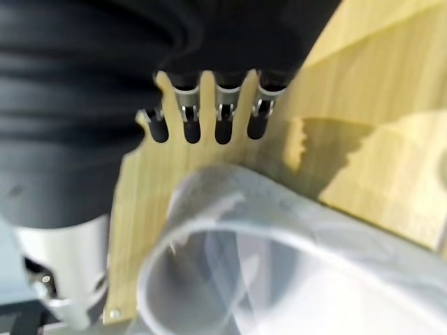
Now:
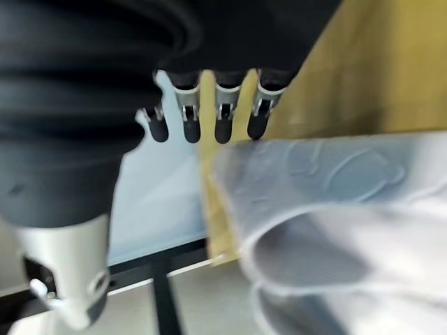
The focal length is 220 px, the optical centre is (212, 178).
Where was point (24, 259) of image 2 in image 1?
on the gripper
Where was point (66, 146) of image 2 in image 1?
on the gripper
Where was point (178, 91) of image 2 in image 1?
on the gripper
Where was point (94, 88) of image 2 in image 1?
on the gripper
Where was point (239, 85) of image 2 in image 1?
on the gripper
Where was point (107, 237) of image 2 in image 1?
on the gripper
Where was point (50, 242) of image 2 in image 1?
on the gripper
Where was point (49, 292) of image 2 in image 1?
on the gripper
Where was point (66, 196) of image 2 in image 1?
on the gripper
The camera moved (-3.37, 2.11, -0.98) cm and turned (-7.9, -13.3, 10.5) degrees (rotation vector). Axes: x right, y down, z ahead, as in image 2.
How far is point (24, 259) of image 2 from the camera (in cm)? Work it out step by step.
In image 1: it moves with the camera, so can't triangulate
Depth by eye: about 6.6 cm
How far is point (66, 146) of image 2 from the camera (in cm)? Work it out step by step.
In image 1: it moves with the camera, so can't triangulate
Depth by eye: about 5.0 cm
